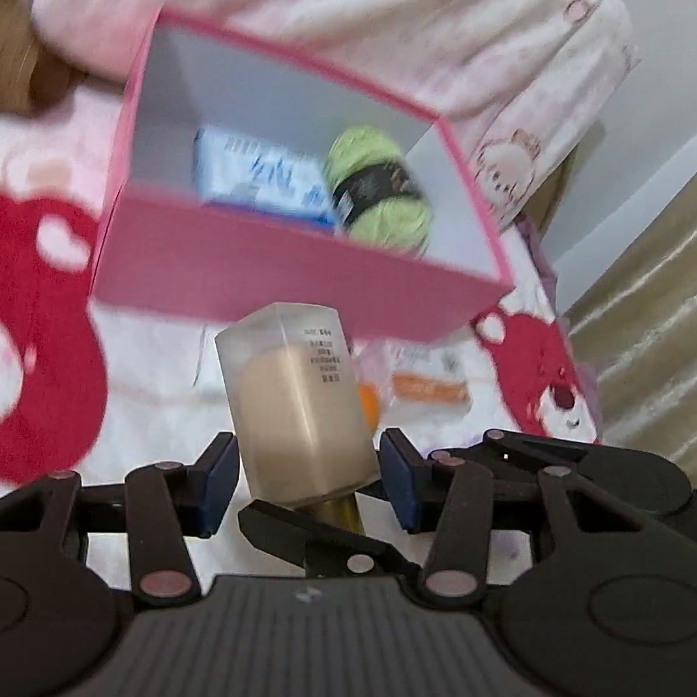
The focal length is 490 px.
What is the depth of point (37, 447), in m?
0.228
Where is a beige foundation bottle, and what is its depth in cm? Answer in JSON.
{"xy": [295, 410], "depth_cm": 15.1}
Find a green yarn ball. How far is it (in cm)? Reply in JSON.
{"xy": [385, 207], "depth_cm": 38.8}
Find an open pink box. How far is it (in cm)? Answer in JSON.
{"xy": [288, 266], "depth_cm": 27.6}
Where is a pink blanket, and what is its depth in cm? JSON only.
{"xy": [366, 6], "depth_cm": 35.4}
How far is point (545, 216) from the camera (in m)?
0.829
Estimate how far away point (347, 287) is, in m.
0.305
